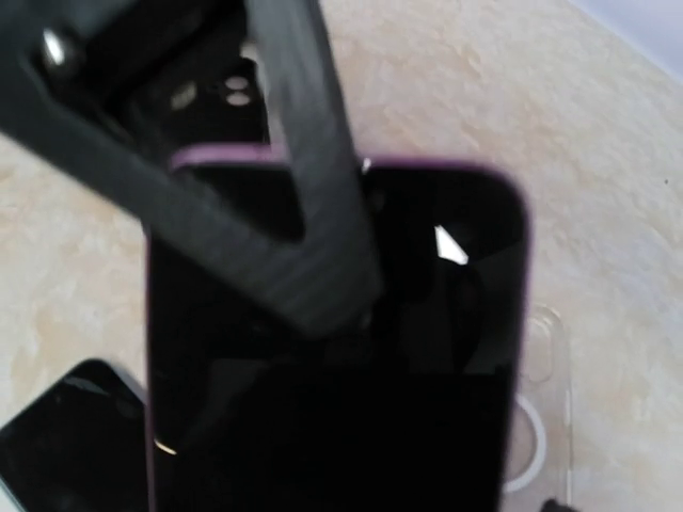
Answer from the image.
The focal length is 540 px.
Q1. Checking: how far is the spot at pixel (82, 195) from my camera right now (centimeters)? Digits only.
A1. 29.3

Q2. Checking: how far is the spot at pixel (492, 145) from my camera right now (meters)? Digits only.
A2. 0.370

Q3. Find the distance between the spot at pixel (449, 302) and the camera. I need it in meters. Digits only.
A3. 0.093

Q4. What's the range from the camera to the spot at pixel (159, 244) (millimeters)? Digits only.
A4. 94

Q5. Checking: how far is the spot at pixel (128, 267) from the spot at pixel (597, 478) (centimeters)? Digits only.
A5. 26.2

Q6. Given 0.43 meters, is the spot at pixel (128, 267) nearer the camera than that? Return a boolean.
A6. True

